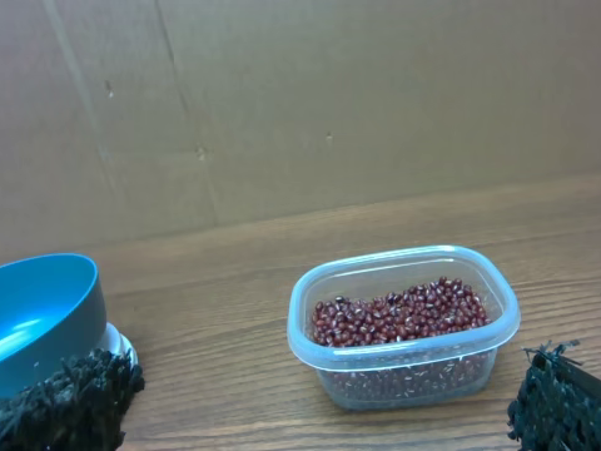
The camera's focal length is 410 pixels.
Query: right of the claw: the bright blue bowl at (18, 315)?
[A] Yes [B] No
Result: [B]
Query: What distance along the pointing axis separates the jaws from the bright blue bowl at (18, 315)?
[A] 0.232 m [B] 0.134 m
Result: [A]
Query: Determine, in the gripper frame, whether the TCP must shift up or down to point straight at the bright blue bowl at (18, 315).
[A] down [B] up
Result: [A]
